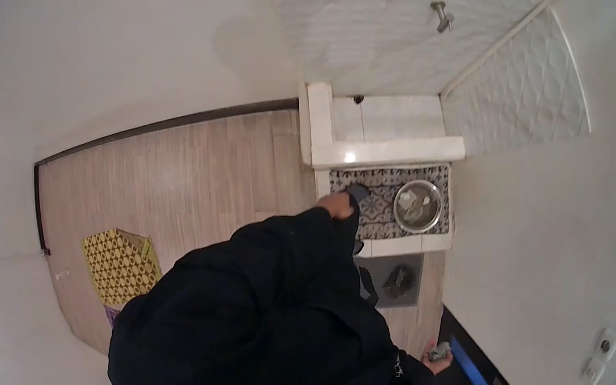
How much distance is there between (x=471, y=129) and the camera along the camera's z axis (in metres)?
0.97

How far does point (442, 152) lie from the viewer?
113.7 centimetres

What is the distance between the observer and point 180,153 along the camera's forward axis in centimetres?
151.1

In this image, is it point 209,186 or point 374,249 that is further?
point 209,186

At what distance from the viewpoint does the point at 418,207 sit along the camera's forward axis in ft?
4.21

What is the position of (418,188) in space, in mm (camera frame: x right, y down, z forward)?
(591, -15, 1265)

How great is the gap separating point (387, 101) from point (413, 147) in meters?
0.33

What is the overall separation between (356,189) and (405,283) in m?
0.68

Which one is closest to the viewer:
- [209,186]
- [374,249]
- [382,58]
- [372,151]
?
[382,58]

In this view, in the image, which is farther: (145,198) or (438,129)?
(145,198)

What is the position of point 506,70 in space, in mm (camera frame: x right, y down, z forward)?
(716, -429, 619)

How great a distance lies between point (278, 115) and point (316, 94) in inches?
16.80

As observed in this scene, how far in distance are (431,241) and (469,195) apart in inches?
15.52

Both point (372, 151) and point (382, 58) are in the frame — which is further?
point (372, 151)

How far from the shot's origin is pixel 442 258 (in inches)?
53.64

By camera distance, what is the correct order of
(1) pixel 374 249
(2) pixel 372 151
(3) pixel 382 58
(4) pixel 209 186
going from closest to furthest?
1. (3) pixel 382 58
2. (2) pixel 372 151
3. (1) pixel 374 249
4. (4) pixel 209 186

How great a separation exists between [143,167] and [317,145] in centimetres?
127.0

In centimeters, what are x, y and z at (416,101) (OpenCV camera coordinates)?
(62.2, -52.0, 129.2)

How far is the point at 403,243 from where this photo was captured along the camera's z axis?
1.33m

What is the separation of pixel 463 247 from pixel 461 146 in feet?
1.67

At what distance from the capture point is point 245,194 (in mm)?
1493

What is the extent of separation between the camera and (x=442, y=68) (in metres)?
0.88

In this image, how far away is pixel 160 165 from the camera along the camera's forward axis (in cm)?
151.2
